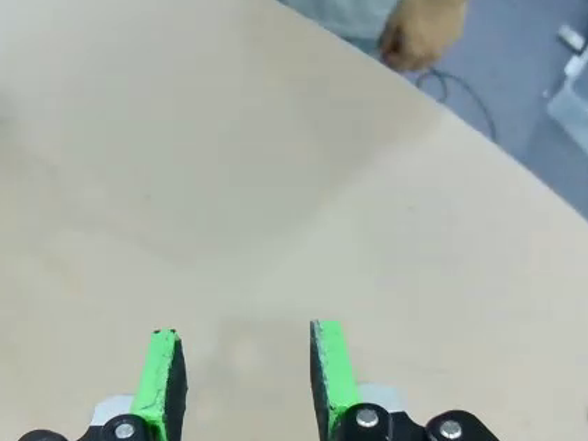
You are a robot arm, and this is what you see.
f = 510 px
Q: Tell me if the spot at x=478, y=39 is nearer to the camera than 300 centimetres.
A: yes
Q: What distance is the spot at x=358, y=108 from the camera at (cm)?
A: 39.7 centimetres
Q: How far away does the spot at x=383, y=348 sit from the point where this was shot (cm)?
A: 35.0 centimetres
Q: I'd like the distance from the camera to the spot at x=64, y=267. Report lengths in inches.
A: 13.3 inches
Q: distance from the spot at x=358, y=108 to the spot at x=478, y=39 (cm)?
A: 134.4 centimetres
